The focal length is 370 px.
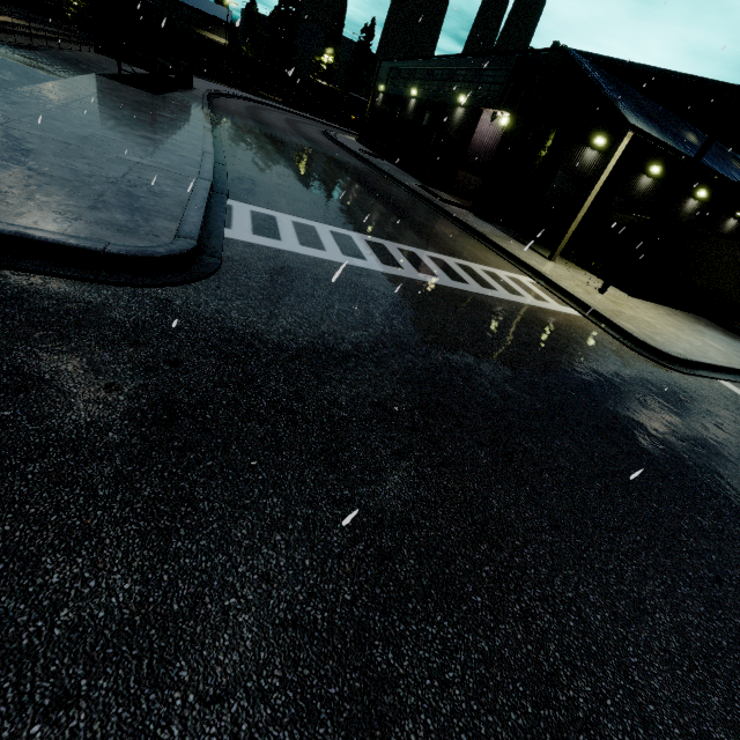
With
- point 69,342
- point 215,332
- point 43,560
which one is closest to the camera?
point 43,560

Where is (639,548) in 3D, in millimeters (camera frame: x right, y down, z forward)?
(2947, 1950, 4039)

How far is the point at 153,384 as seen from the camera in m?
3.70

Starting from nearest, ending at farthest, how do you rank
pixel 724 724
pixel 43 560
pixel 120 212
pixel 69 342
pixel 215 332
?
1. pixel 43 560
2. pixel 724 724
3. pixel 69 342
4. pixel 215 332
5. pixel 120 212

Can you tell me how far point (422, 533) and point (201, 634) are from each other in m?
1.84

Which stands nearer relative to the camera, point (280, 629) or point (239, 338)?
point (280, 629)

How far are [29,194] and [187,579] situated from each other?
6.44 m

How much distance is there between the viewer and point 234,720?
1982mm

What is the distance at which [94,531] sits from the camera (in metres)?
2.49

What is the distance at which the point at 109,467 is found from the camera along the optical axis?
288 centimetres

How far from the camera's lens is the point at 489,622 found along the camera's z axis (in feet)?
9.36

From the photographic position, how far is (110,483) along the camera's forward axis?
2.78 m

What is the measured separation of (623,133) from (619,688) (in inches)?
711

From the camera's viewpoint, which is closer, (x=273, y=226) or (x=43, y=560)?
(x=43, y=560)

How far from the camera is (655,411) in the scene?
7.31 meters

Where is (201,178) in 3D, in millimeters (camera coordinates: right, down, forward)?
(-4192, -4768, 9219)

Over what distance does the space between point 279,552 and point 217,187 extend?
997 cm

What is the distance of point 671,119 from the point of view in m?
18.8

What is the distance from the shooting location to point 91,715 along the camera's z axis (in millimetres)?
1840

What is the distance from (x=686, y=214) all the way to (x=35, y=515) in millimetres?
34523

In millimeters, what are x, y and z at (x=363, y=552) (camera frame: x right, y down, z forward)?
(-51, 1470, 2986)

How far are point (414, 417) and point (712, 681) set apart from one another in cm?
340
